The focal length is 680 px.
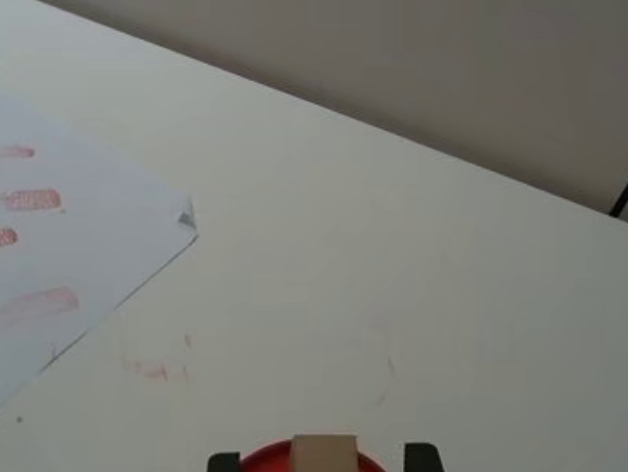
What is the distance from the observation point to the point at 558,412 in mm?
241

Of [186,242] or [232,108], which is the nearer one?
[186,242]

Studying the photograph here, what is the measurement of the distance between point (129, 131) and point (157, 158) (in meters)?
0.02

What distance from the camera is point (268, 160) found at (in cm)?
32.0

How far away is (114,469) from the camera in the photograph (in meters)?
0.21

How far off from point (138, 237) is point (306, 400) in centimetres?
9.9

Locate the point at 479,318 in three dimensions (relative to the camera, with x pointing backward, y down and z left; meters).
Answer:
(-0.267, 0.033, -0.066)

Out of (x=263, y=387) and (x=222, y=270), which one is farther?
(x=222, y=270)

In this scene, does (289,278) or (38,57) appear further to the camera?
(38,57)

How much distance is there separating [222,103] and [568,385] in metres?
0.21

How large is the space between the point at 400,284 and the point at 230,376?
0.08 metres

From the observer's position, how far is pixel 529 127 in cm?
33.2

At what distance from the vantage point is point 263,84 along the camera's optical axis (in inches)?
14.28

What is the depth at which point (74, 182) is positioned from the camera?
0.29 m

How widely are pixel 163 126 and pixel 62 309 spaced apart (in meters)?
0.11

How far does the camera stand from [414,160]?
0.33 meters

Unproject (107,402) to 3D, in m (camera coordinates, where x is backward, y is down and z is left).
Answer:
(-0.226, 0.057, 0.071)

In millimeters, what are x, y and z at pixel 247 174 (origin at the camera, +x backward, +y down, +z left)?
(-312, -28, 30)

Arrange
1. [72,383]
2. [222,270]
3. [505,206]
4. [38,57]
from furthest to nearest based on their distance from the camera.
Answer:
[38,57]
[505,206]
[222,270]
[72,383]

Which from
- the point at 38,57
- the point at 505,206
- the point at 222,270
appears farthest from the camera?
the point at 38,57

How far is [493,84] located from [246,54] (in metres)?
0.14

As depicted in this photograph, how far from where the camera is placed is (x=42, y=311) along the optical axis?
0.25 m

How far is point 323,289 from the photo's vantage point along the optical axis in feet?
0.89
